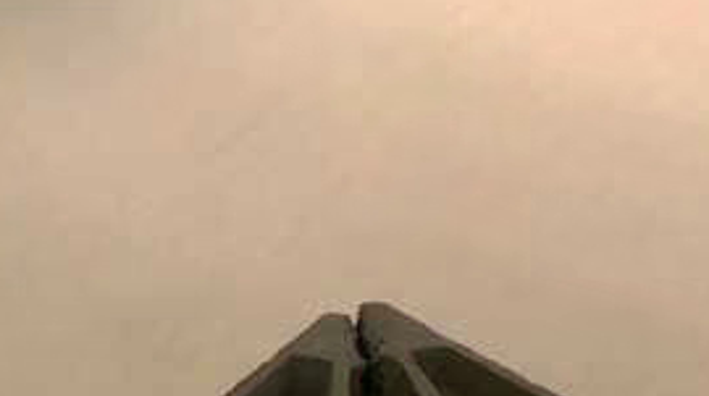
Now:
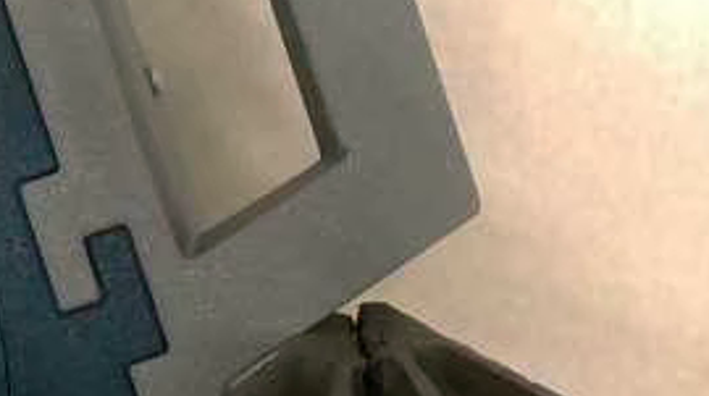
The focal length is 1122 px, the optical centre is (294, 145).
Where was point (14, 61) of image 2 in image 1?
out of view
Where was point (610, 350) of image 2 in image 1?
out of view
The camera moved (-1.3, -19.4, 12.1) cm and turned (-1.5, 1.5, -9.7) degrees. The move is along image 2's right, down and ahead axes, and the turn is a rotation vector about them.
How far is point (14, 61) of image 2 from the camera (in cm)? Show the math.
Same point in image 1: out of view, so can't triangulate
Depth by eye ≈ 14.2 cm
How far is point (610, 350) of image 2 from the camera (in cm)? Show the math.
Same point in image 1: out of view, so can't triangulate
Depth by eye ≈ 23.0 cm
